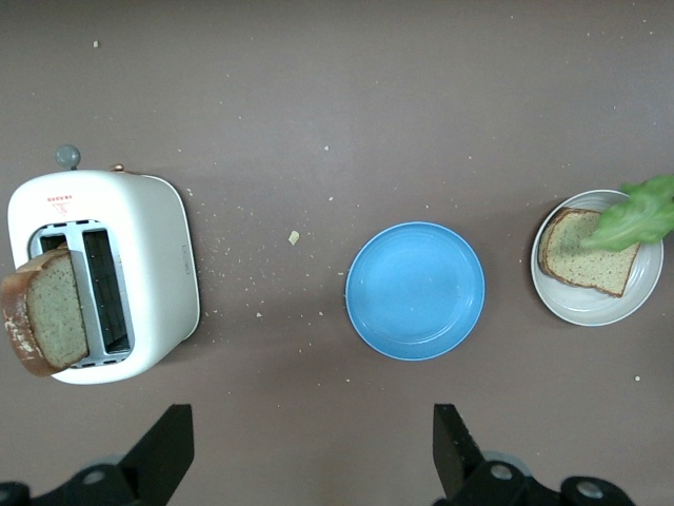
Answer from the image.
Input: Please provide the camera-relative position of the bread slice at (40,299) as an (x, y, z) triple in metres, using the convention x right, y down, z forward.
Output: [-0.266, 0.037, 0.359]
Input: The toaster's position minus the fingertip position, in camera axes x right, y down, z forward, units of metres: what is it?
Output: [-0.211, -0.099, 0.245]
